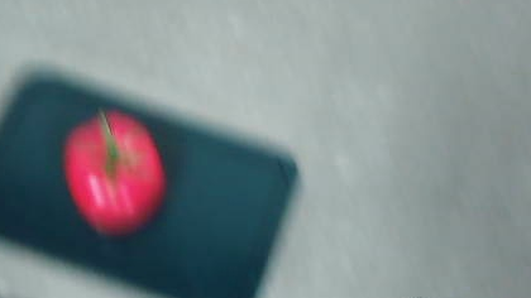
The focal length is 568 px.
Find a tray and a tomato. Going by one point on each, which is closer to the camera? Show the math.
Tray: at (214, 225), depth ≈ 48.3 cm
Tomato: at (114, 173), depth ≈ 42.4 cm
Depths: 42.4 < 48.3
Answer: tomato
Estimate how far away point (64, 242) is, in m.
0.470
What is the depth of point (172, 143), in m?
0.506
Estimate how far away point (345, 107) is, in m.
0.533
